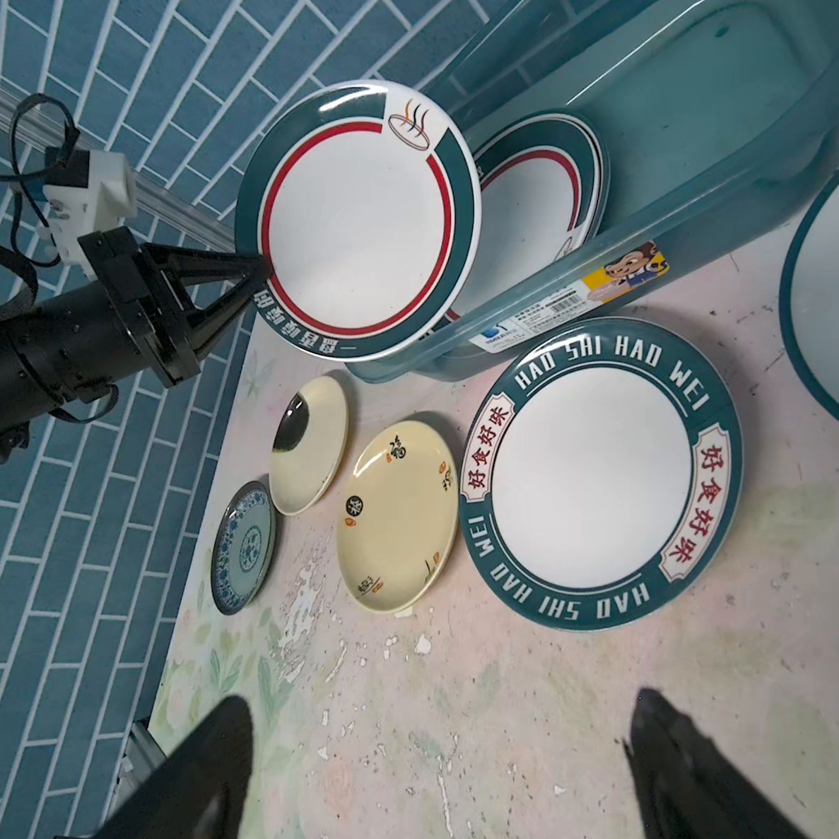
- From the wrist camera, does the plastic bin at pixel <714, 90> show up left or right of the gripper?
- right
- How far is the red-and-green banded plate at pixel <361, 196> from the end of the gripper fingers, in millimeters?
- 332 mm
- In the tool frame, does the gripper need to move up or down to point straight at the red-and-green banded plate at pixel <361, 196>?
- up
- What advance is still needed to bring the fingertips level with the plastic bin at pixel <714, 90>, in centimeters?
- 32.4 cm
